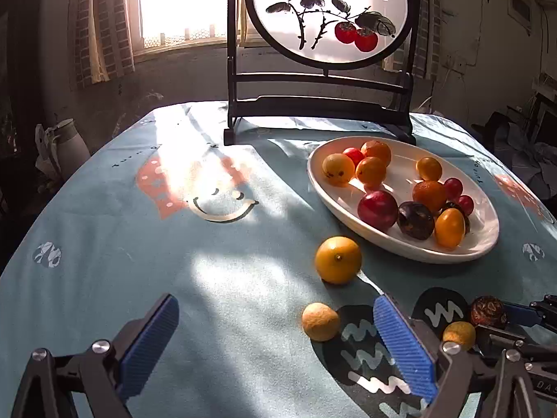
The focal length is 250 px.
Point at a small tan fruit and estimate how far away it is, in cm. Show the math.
Pixel: (319, 321)
Edges: (304, 332), (335, 311)
Apparent size = sqrt((335 - 304)^2 + (332 - 311)^2) = 37 px
Actual size: about 2.5 cm
Distance from the camera = focal length * actual size / apparent size = 250 * 2.5 / 37 = 16.9 cm
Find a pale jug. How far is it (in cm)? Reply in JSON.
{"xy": [67, 140], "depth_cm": 61.5}
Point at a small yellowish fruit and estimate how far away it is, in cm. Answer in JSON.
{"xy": [459, 334], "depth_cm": 14.0}
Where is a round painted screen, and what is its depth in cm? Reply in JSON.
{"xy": [321, 100], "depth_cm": 43.2}
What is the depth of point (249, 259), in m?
0.22
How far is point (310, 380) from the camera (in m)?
0.14
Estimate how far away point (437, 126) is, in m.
0.53
